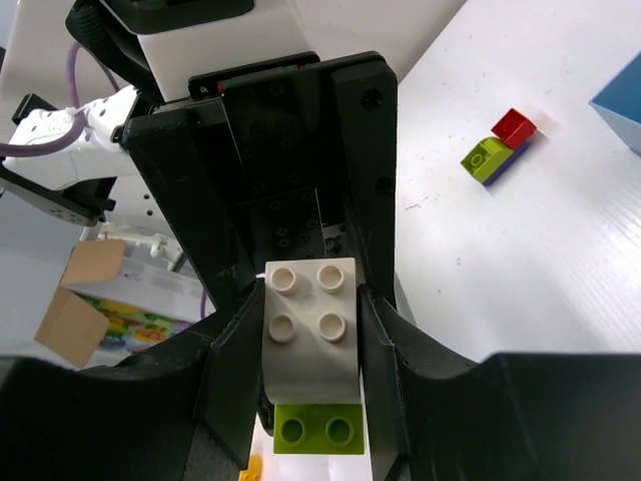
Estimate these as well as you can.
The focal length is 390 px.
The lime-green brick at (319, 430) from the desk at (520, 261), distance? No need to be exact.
32 cm.
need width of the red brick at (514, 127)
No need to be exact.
4 cm.
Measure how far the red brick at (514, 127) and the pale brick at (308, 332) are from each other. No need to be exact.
38 cm.
